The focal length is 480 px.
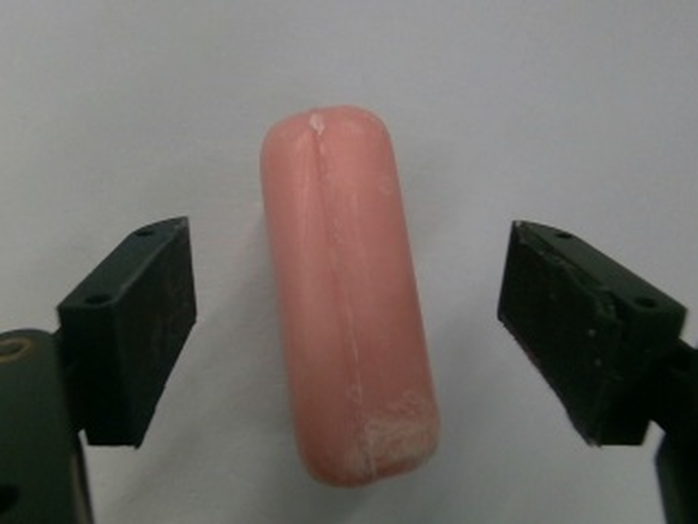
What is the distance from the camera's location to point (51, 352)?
2.64 inches

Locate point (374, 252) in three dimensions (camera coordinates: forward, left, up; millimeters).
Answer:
(97, -5, 2)

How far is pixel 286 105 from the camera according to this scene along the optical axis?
15.5 cm

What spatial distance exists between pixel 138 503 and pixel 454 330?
0.352ft

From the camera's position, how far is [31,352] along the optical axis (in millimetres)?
67

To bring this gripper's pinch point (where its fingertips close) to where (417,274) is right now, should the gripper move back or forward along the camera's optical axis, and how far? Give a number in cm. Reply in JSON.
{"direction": "forward", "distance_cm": 4.5}

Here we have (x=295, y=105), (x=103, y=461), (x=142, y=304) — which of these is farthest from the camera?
(x=295, y=105)

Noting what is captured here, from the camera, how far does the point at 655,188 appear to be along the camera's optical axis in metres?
0.168

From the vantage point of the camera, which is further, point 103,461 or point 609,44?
point 609,44

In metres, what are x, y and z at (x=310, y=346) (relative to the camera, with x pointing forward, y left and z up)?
(0.094, 0.008, -0.017)

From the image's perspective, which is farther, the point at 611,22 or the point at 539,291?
the point at 611,22

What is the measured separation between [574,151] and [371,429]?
0.411ft

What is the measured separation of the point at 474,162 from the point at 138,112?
0.365 feet

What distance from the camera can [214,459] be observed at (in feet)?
0.448

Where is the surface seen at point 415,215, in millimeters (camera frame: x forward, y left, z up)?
(156, -21, 15)

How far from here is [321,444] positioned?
92mm

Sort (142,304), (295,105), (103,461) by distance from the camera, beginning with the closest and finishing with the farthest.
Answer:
(142,304) < (103,461) < (295,105)

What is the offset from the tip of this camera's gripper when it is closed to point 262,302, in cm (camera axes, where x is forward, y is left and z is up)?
(3.7, 2.4, -1.7)

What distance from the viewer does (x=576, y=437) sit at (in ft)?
0.500

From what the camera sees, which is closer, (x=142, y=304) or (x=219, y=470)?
(x=142, y=304)

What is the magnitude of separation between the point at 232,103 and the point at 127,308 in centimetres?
10.0

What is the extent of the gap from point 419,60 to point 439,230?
59 mm

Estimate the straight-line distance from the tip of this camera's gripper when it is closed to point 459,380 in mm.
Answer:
70

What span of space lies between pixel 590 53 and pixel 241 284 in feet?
0.478

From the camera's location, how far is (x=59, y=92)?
146 millimetres

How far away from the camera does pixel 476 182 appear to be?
0.524ft

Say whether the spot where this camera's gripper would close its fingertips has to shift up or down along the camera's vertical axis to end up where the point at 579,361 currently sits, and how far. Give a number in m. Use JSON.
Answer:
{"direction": "down", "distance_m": 0.022}
